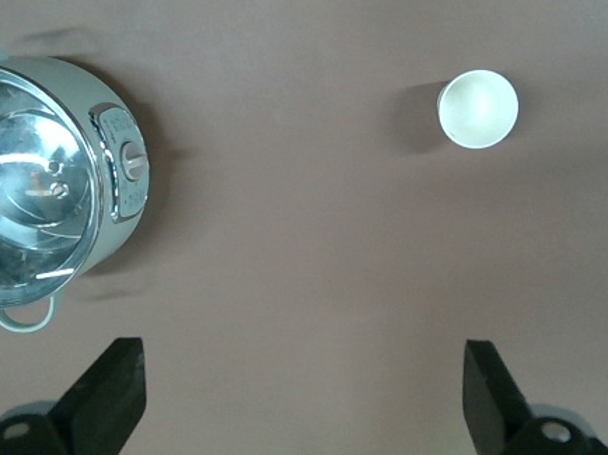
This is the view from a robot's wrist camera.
What does the cup located at <478, 105> measure across?
(A) 12.2 cm
(B) 7.7 cm
=> (B) 7.7 cm
